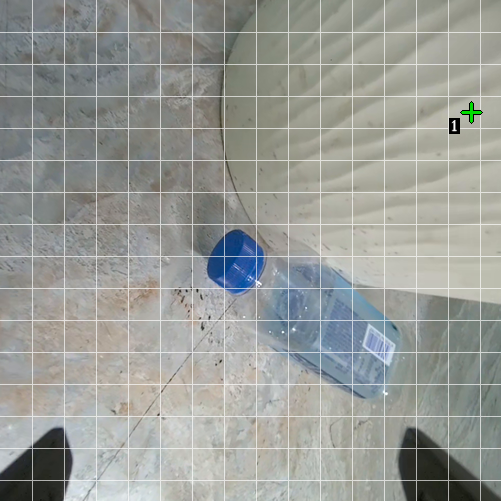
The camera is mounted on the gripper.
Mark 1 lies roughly 118 millimeters from the fingertips.
